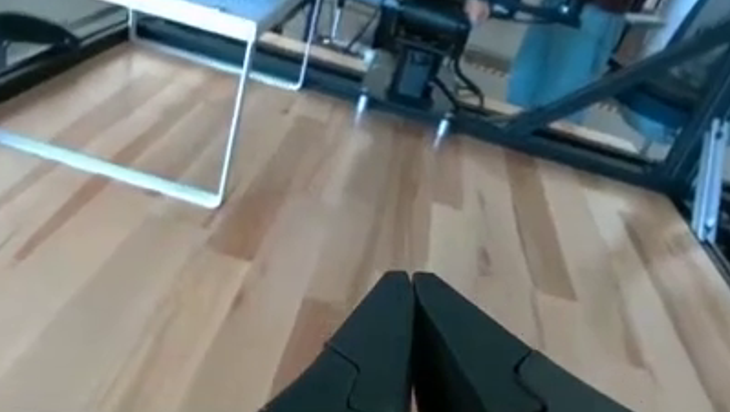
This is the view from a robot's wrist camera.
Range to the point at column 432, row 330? Roughly 3.3 in from the viewpoint.
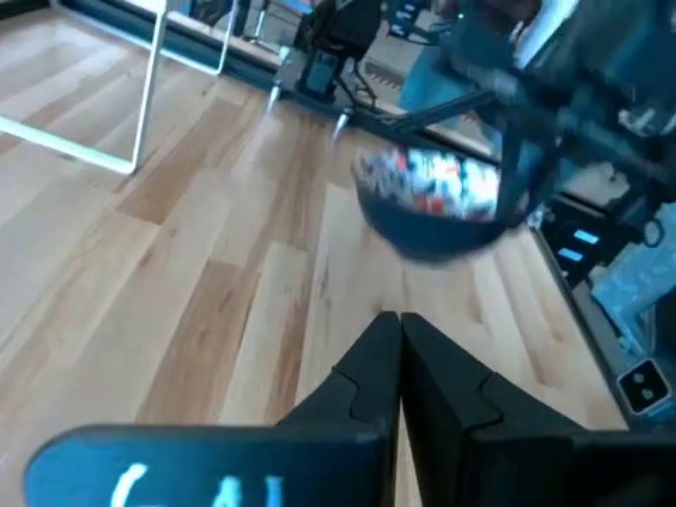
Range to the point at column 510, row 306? Roughly 19.3 in from the viewpoint.
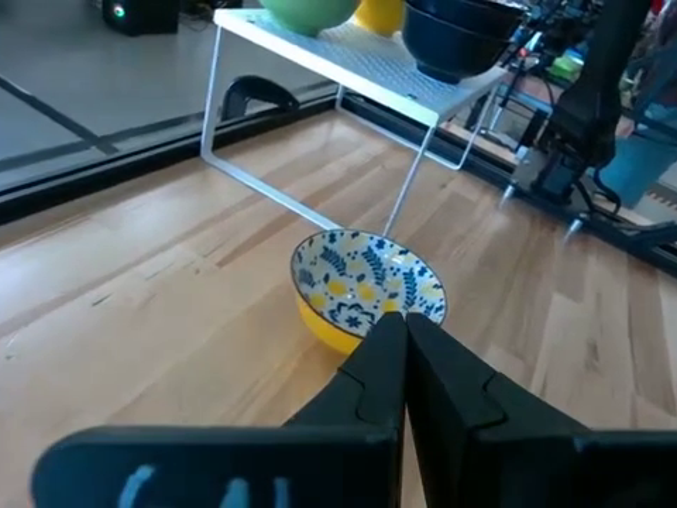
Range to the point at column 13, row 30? Roughly 109.0 in from the viewpoint.
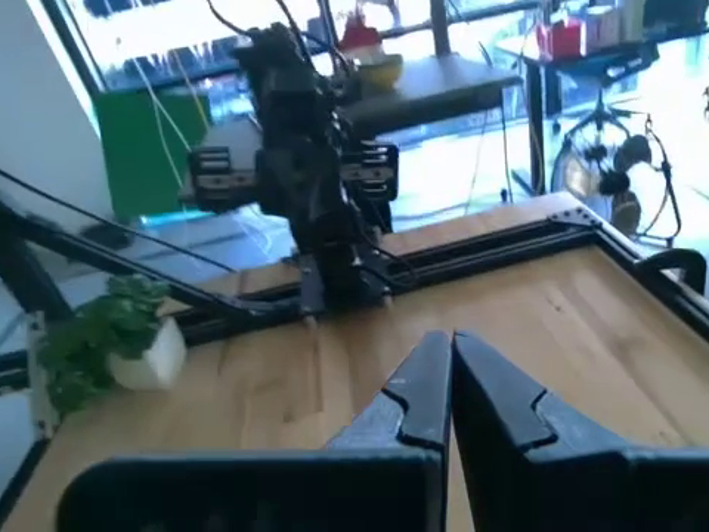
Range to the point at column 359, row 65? Roughly 44.5 in from the viewpoint.
